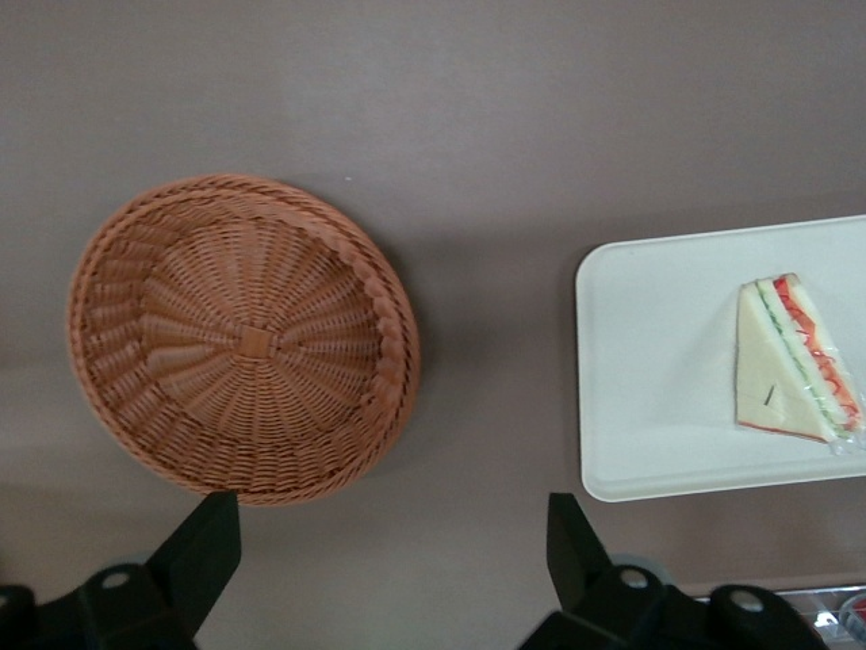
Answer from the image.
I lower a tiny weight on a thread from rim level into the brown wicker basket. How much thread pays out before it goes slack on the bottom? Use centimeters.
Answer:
5
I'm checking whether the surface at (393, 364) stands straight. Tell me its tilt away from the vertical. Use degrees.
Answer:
31
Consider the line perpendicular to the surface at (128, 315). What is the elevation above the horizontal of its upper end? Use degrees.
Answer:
35
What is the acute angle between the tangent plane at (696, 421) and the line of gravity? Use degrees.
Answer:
90
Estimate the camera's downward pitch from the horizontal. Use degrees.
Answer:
73
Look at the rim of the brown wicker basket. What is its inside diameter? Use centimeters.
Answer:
27
